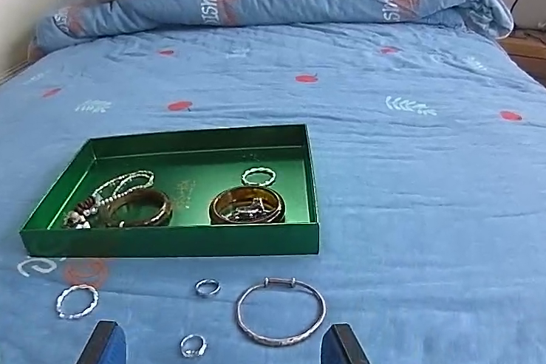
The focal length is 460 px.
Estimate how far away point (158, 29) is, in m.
1.407
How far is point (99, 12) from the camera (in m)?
1.365
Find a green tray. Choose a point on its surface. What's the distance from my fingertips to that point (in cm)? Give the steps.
Where the fingertips would meet: pixel (227, 339), depth ≈ 12.9 cm
Green tray: pixel (194, 165), depth ≈ 57.5 cm
Forward = object depth - fingertip depth = 57.5 - 12.9 = 44.6 cm
Right of the fingertips ≈ -3.8 cm
Down from the fingertips ≈ -9.8 cm
Total distance = sqrt(forward^2 + right^2 + down^2) = sqrt(44.6^2 + (-3.8)^2 + (-9.8)^2) = 45.8 cm
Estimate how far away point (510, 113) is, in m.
0.648
